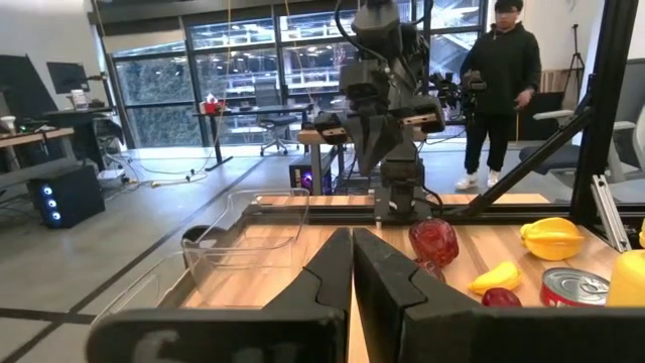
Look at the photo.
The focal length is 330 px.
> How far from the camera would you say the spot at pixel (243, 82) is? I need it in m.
The depth is 4.65 m.
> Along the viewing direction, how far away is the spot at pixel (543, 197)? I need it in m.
The spot at pixel (543, 197) sits about 0.80 m away.
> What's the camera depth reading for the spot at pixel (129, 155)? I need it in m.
Approximately 5.00 m.
